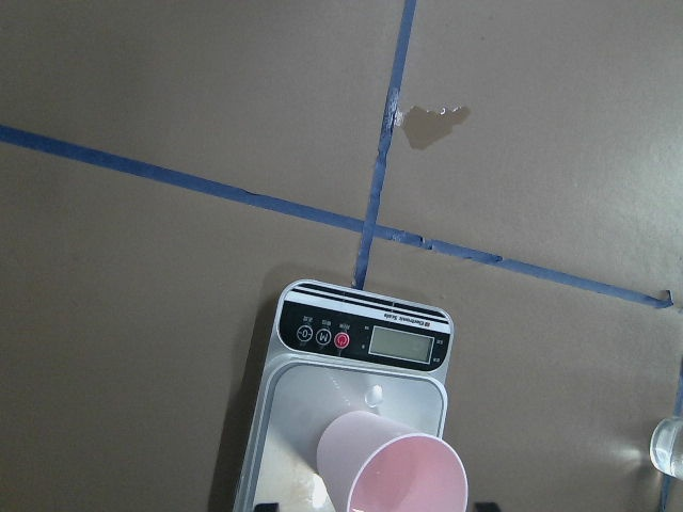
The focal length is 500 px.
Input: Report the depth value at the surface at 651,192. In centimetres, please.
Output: 51.0 cm
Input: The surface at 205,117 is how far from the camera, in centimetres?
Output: 34.8 cm
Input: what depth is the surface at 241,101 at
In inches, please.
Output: 14.1 in
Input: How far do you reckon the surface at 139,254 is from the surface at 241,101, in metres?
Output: 0.130 m
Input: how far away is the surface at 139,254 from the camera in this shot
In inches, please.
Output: 13.1 in
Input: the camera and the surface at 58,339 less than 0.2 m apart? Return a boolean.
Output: false
